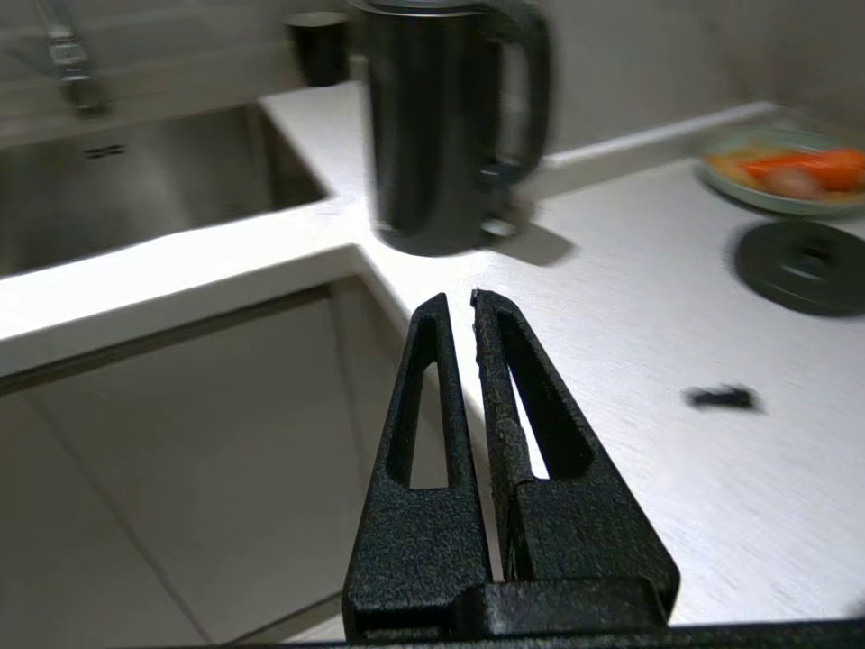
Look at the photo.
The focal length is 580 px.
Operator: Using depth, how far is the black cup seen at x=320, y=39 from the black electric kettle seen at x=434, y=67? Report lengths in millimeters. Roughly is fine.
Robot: 527 mm
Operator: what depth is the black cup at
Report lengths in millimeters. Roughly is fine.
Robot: 906 mm
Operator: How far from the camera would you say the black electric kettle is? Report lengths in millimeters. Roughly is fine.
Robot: 471 mm
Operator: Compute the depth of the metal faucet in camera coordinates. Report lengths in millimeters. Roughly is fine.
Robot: 852 mm
